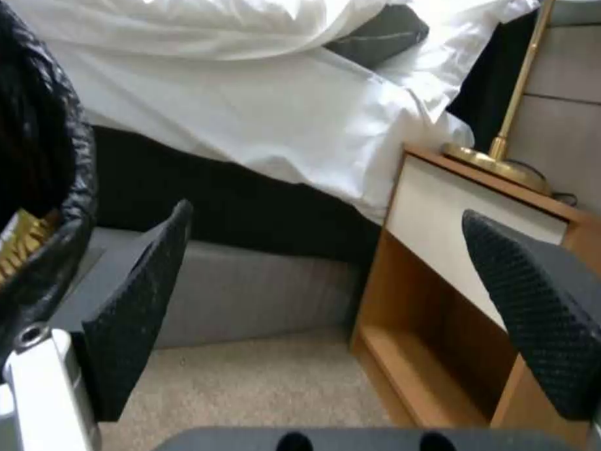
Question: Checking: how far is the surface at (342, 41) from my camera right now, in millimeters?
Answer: approximately 645 mm

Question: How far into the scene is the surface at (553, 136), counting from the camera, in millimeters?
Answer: approximately 683 mm

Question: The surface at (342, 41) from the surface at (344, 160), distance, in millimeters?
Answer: approximately 190 mm

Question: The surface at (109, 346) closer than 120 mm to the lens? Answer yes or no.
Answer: yes

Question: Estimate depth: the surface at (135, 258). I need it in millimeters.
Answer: approximately 95 mm

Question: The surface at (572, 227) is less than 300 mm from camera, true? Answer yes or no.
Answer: no

